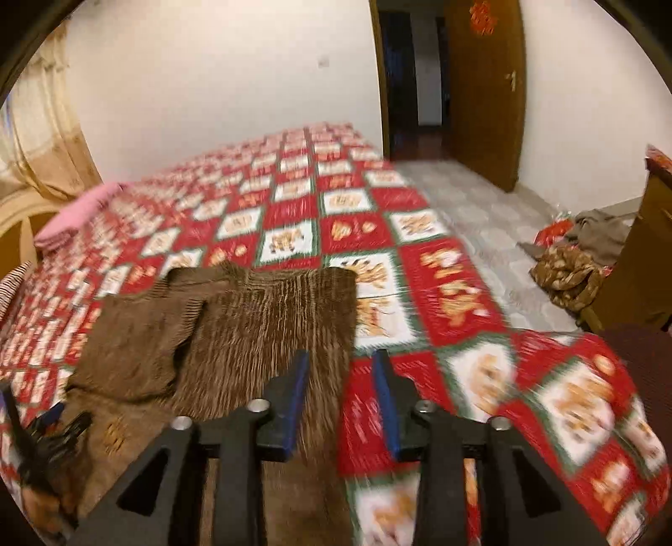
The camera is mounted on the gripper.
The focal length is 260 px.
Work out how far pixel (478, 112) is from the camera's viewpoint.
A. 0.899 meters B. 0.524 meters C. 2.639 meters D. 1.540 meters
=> D
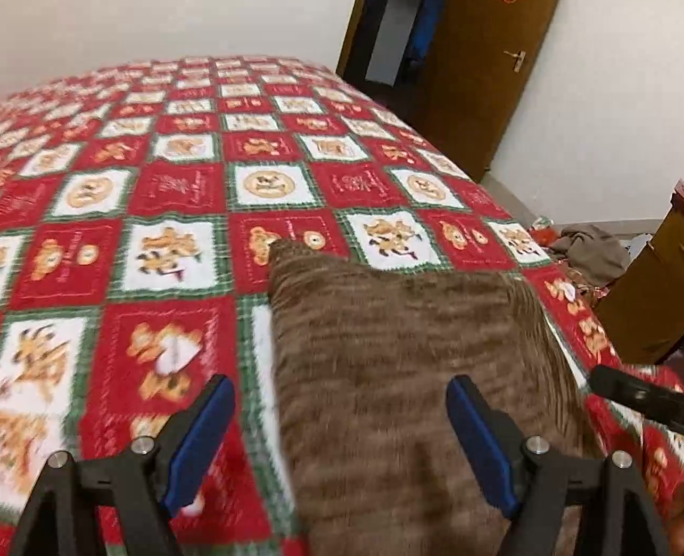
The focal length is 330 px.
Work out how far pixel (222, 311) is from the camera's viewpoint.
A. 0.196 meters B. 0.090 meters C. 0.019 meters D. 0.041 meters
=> A
